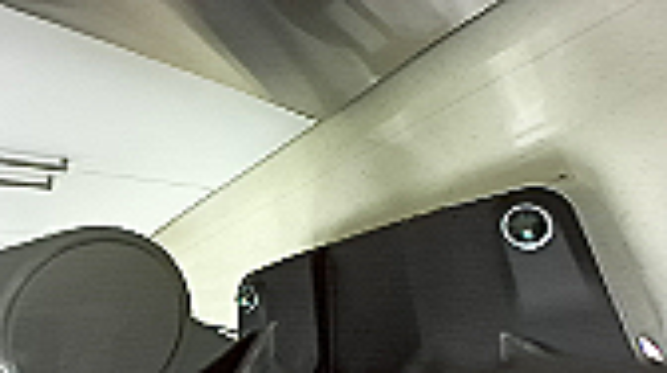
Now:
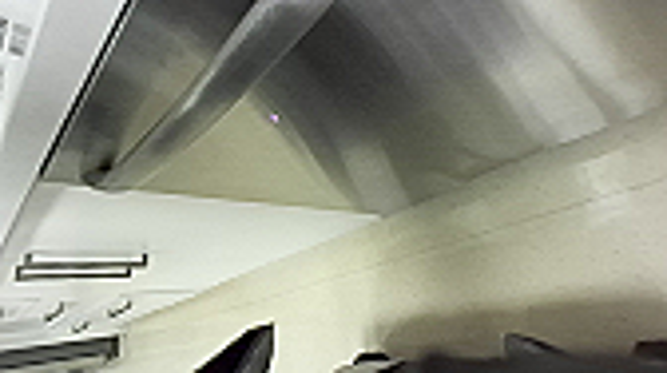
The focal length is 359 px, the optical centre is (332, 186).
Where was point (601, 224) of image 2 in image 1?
[508, 97]
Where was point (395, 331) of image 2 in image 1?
[331, 237]
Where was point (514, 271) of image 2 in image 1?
[435, 157]
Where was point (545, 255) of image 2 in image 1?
[462, 136]
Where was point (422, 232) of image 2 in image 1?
[353, 137]
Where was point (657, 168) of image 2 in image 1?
[553, 37]
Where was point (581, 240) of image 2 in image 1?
[492, 115]
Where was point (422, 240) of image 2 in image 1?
[354, 145]
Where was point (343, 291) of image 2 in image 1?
[283, 212]
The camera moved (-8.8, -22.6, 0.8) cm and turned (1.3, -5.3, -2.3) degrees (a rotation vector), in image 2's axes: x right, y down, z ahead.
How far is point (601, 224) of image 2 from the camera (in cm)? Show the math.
Match in image 1: (508, 97)
Lens distortion: small
Corrected for the turn = (508, 97) rotated by (-1.3, 5.3, 2.3) degrees = (554, 109)
Parallax in y = 109 - 224 = -115 px
Pixels from centre = 109 - 186 = -77 px
Depth = (focal length * move down - pixels from centre * move ahead) / parallax = (359 * (-22.6) - (-77) * 0.8) / (-115) = (-8113.4 - (-61.6)) / (-115) = -8051.8 / (-115) = 70.0 cm
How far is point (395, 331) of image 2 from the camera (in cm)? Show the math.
Match in image 1: (331, 237)
Lens distortion: small
Corrected for the turn = (331, 237) rotated by (-1.3, 5.3, 2.3) degrees = (362, 246)
Parallax in y = 246 - 331 = -85 px
Pixels from centre = 246 - 186 = 60 px
Depth = (focal length * move down - pixels from centre * move ahead) / parallax = (359 * (-22.6) - 60 * 0.8) / (-85) = (-8113.4 - 48) / (-85) = -8161.4 / (-85) = 96.0 cm
